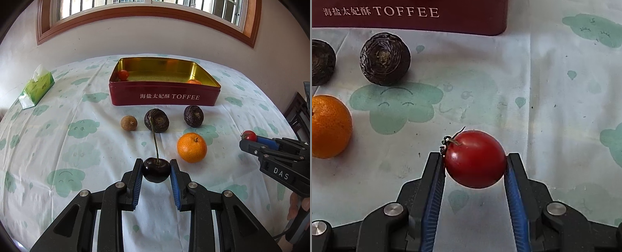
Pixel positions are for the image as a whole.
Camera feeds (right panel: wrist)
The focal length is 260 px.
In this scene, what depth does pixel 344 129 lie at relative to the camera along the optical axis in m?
0.147

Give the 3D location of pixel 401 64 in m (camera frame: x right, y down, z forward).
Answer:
(-0.047, -0.043, 0.173)

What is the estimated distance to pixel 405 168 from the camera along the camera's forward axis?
6.09 inches

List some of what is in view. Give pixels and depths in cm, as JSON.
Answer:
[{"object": "red cherry tomato", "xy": [475, 159], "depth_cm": 10.9}]

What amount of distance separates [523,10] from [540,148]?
0.463ft

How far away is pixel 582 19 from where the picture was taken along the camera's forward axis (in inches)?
8.48

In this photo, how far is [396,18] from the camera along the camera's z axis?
0.671 feet

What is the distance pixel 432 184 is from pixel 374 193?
0.221 ft

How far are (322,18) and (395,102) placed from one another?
0.138 metres

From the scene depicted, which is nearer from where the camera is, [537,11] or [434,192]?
[434,192]

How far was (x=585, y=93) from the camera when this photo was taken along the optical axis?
17.5 centimetres

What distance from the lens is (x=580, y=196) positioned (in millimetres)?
141

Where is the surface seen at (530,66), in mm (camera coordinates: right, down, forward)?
(49, -45, 189)

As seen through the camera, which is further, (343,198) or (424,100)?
(424,100)

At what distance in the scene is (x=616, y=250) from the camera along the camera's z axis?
66mm

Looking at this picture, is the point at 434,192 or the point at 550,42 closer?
the point at 434,192

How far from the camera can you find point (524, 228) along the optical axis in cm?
7.8

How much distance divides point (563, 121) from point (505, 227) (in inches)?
3.16
